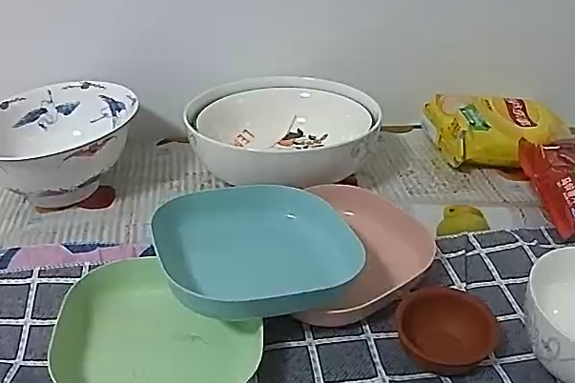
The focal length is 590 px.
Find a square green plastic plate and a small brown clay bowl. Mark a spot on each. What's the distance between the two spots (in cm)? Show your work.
Square green plastic plate: at (150, 339), depth: about 40.2 cm
Small brown clay bowl: at (446, 328), depth: about 41.0 cm
Gap across the image: about 21.0 cm
Depth gap = 41.0 - 40.2 = 0.8 cm
Distance = sqrt(gap across the image^2 + depth gap^2) = sqrt(21.0^2 + 0.8^2) = 21.0 cm
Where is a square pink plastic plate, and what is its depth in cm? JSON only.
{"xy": [385, 244], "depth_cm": 48.5}
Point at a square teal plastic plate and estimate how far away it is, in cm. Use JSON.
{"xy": [261, 250], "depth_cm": 44.0}
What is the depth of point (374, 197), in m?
0.503
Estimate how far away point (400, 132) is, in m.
0.689
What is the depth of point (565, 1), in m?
0.649
